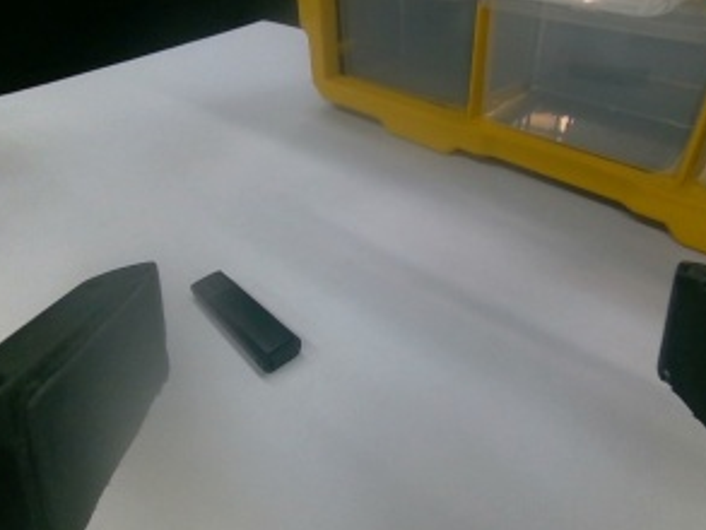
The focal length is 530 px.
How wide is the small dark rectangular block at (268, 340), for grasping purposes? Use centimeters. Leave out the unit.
1.6
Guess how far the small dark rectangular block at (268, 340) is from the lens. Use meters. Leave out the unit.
0.204
